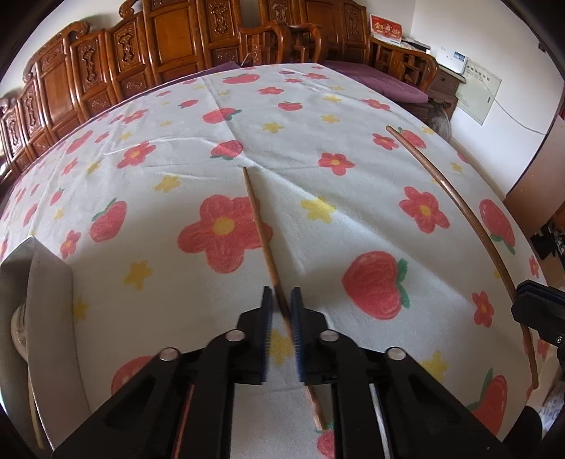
1. What's the z-distance of the surface at x=308, y=413 from the camera? A rough figure will do.
Around 9 cm
2. 40 cm: is the surface at x=416, y=244 farther than that from the camera?
No
3. Tell me the distance from the camera to the surface at x=191, y=171. A rough figure will do.
Around 19 cm
4. From this vantage point, how far off is the surface at x=135, y=294? A rough figure will do.
Around 13 cm
5. Tell me the distance from the camera to the surface at x=98, y=240. A rough figure will do.
Around 15 cm
6. Which lies at a shorter distance from the camera: the surface at x=458, y=150 or the surface at x=324, y=108?
The surface at x=324, y=108
7. Distance between the surface at x=98, y=240 and the surface at x=324, y=108 please
A rough figure will do.
Around 32 cm
